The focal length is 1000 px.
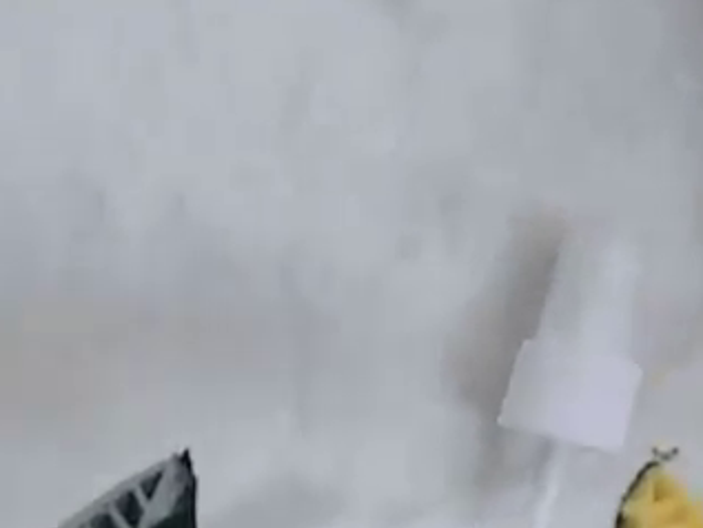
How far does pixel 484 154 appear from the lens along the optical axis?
0.675 ft

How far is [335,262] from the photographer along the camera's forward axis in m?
0.206

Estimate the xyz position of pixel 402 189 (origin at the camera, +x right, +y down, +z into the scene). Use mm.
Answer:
(10, -15, 206)

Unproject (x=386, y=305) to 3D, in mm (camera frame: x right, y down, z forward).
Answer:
(7, 8, 204)

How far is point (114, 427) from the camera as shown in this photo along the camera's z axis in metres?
0.206

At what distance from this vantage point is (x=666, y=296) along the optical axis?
19.9cm

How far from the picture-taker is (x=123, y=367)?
0.680 feet

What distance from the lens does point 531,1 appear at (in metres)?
0.209

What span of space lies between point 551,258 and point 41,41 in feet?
0.388

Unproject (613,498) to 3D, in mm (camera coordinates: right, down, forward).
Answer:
(50, 45, 195)

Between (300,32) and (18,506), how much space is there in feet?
0.382

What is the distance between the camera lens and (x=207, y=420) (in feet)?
0.670

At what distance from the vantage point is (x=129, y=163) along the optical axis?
21.3 cm

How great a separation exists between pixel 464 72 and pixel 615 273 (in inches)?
1.98

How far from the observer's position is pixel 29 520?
20.5 centimetres

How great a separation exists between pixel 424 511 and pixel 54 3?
0.134 metres

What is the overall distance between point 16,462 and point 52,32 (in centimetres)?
9.4

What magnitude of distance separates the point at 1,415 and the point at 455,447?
0.096 meters
